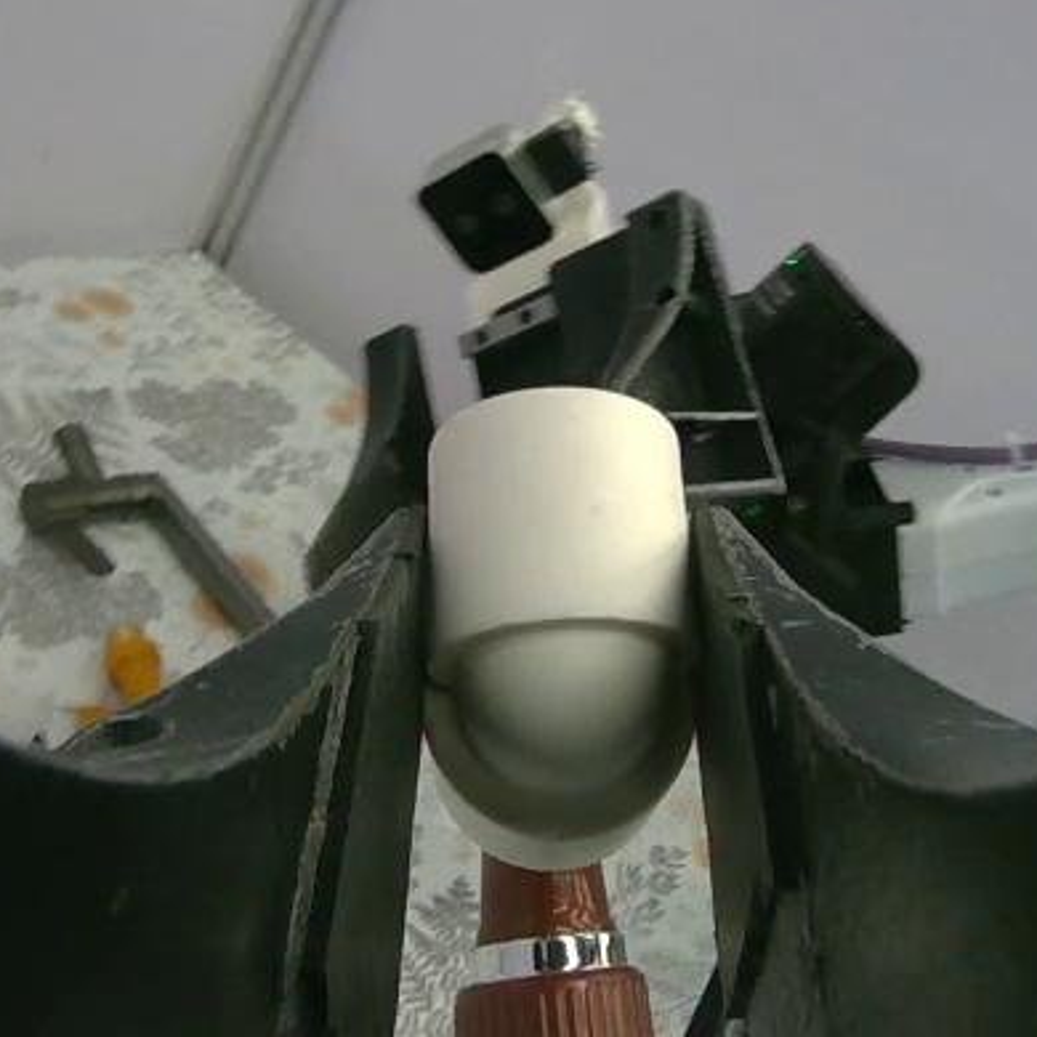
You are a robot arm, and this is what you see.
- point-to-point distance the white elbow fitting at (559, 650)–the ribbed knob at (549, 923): 4 inches.
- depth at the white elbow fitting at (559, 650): 5 inches.
